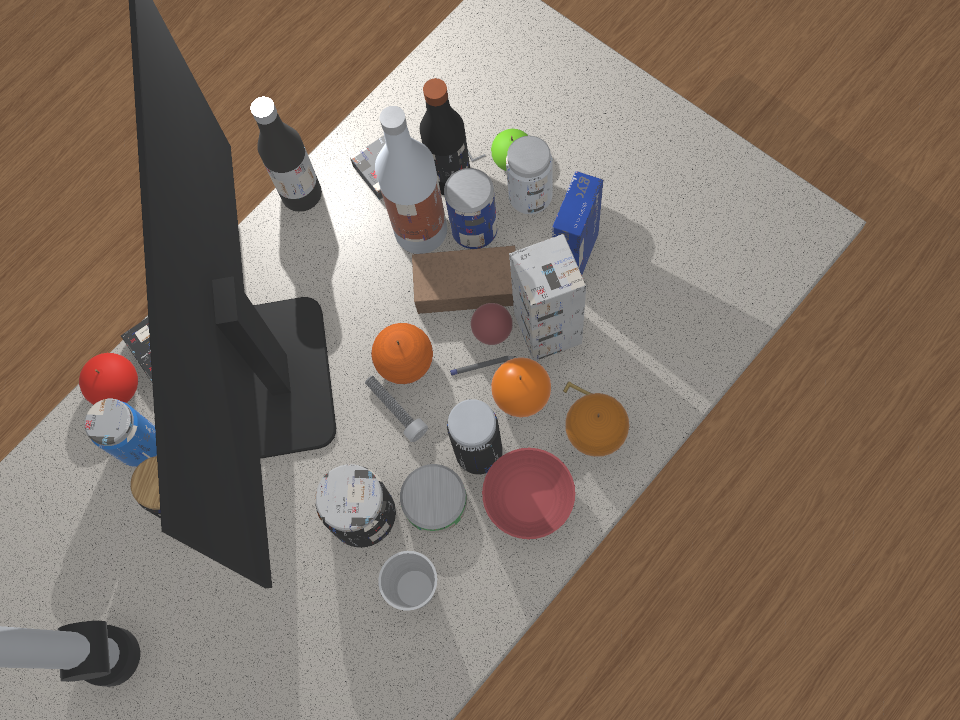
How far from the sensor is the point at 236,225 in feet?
4.797

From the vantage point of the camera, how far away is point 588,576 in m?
2.120

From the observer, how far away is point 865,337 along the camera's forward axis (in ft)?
7.357

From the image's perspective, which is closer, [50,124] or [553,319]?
[553,319]

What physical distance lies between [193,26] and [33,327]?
2.614 ft

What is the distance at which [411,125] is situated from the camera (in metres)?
1.639

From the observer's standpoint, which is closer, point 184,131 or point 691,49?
point 184,131

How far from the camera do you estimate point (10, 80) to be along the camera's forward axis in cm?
257.2

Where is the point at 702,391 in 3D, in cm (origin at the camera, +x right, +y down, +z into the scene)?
(29.7, 4.2, 147.8)

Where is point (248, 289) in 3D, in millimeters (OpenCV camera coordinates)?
(-327, -100, 1568)

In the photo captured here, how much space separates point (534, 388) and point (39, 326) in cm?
138.2

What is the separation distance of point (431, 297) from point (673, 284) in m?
0.335

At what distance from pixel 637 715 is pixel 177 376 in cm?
129.4

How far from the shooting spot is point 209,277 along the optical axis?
1.262 metres

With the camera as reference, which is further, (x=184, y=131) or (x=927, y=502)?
(x=927, y=502)

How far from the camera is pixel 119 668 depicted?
1371 mm

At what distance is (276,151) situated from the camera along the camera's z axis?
1.456 meters
